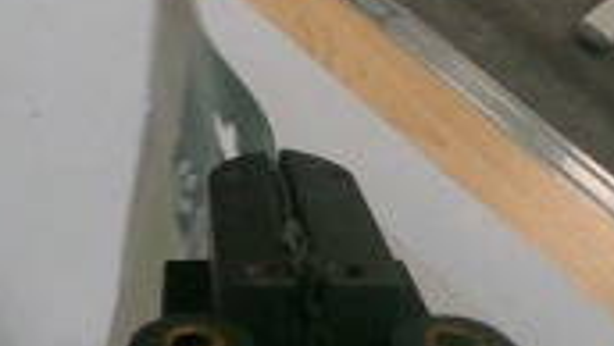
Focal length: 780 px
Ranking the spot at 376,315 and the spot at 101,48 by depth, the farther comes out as the spot at 101,48.
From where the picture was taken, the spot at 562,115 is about 128.4 centimetres away.
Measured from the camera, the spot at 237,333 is 7.4 centimetres away.
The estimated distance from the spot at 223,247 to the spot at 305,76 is 31.3 centimetres.
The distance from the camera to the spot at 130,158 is 34.8 centimetres.
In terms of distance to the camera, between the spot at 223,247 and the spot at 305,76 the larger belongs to the spot at 305,76.
